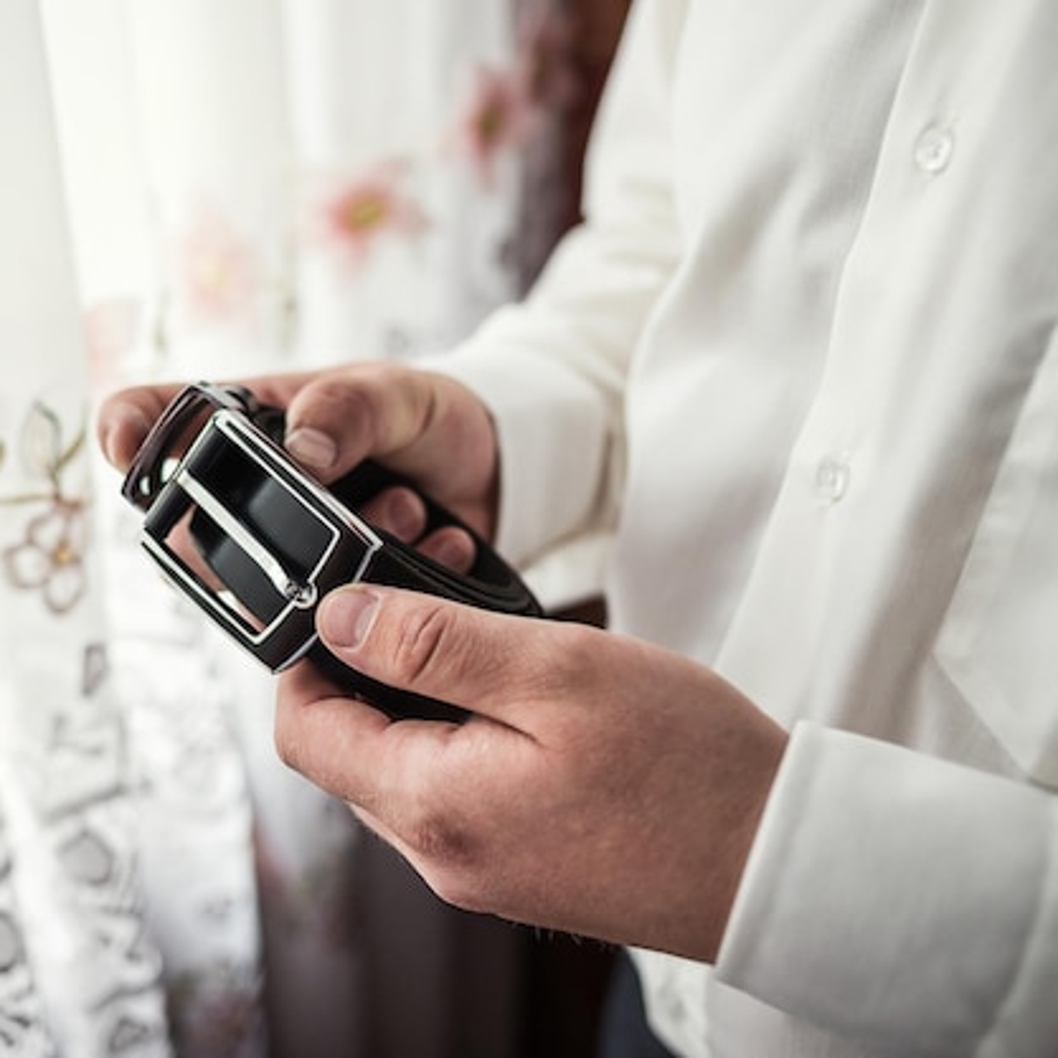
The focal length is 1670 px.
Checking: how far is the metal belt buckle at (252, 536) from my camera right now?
about 15.6 in
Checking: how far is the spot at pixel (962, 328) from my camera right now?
about 16.1 in
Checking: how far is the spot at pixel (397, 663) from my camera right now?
about 15.1 in
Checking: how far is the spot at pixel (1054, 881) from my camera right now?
about 14.5 in
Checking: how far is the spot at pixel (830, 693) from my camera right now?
about 17.8 in
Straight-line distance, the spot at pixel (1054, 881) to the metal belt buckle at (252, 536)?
about 7.7 in
